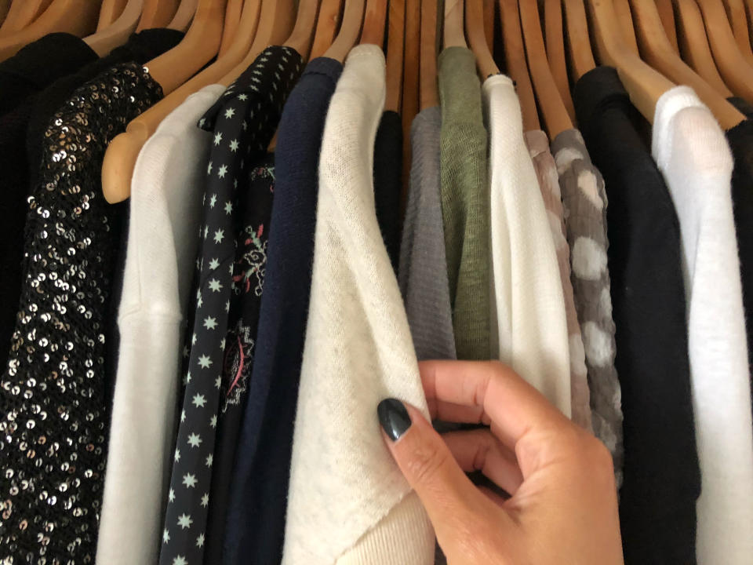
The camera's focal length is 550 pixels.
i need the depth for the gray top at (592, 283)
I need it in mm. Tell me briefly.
About 505 mm from the camera.

